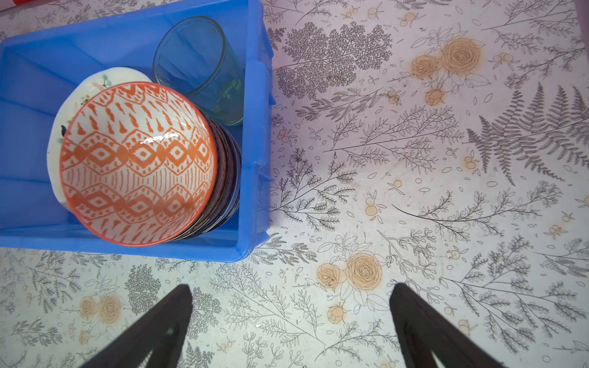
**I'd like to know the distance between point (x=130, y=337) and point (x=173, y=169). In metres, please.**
about 0.165 metres

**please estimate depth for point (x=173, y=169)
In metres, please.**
about 0.205 metres

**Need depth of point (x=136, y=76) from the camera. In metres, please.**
about 0.286 metres

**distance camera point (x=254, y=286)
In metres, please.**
about 0.262 metres

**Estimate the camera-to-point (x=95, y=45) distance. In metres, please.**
about 0.264 metres

